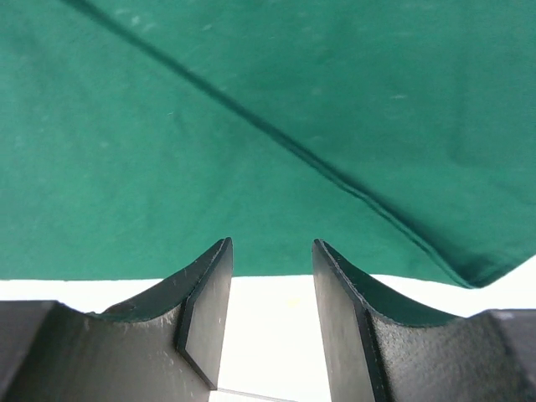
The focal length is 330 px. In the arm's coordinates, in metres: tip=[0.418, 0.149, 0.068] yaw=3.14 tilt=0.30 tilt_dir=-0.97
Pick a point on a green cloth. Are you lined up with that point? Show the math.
Green cloth: at (170, 126)
Where the gripper would land: (288, 182)
Error right in the image ~ -0.066 m
Error up in the image ~ 0.032 m
Image right, in the arm's axes = (cos(yaw), sin(yaw)) = (cos(3.14), sin(3.14)) = (-1.000, 0.002)
Image up, in the arm's axes = (-sin(yaw), cos(yaw)) = (-0.002, -1.000)
Move = error right * image right + error up * image up = -0.066 * (-1.000, 0.002) + 0.032 * (-0.002, -1.000) = (0.066, -0.032) m
Target = tip + move = (0.418, 0.149) + (0.066, -0.032) = (0.484, 0.117) m
Length of the move = sqrt(0.066**2 + (-0.032)**2) = 0.073 m
Lined up (within 0.02 m)? 0.073 >= 0.02, so no
